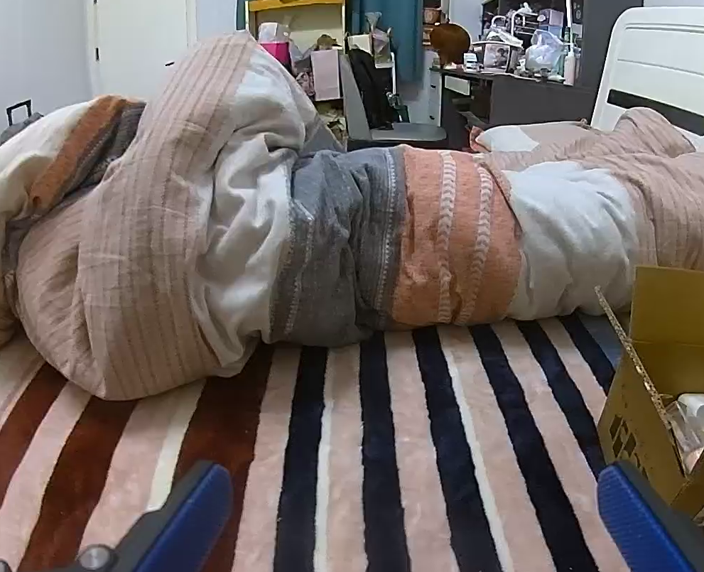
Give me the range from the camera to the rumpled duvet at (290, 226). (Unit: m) around 0.388 m
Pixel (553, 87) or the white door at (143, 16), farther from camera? the white door at (143, 16)
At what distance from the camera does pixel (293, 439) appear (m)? around 0.397 m
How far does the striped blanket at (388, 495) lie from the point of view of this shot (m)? around 0.334 m
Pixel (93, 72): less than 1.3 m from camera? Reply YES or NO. NO
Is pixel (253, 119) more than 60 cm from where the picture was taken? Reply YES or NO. NO
